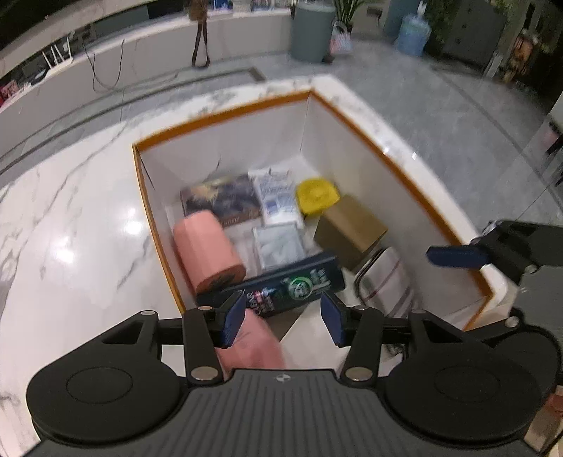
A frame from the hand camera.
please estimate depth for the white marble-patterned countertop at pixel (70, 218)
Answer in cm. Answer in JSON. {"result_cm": 30.8}
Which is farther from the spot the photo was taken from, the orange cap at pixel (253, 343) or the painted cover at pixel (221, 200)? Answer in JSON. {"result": "painted cover"}
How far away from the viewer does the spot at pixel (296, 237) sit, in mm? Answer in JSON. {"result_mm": 263}
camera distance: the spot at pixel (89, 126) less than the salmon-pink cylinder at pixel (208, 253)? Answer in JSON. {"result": false}
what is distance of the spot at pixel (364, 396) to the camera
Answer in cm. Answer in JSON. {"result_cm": 5.2}
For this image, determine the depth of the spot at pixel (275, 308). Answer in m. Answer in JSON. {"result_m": 0.233}
